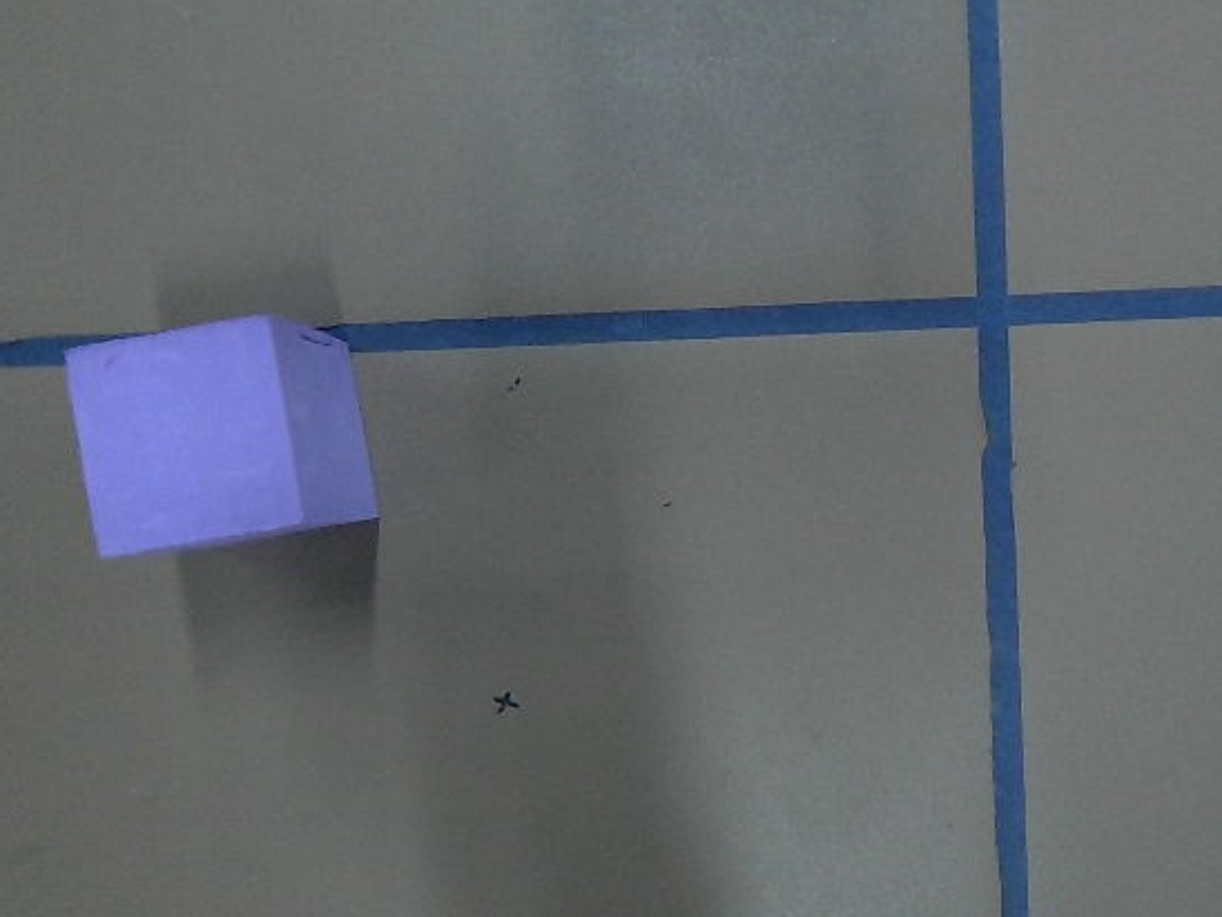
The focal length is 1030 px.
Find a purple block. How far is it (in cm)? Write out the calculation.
Location: (219, 431)
Endpoints: (202, 327), (239, 540)
Size in pixels = √((239 - 202)² + (540 - 327)²) = 216 px
Real size ≈ 6.0 cm
Depth = focal length × real size / size in pixels = 1030 × 6.0 / 216 = 28.6 cm
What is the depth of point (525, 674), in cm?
34.2
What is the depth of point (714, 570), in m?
0.341
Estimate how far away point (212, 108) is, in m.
0.343
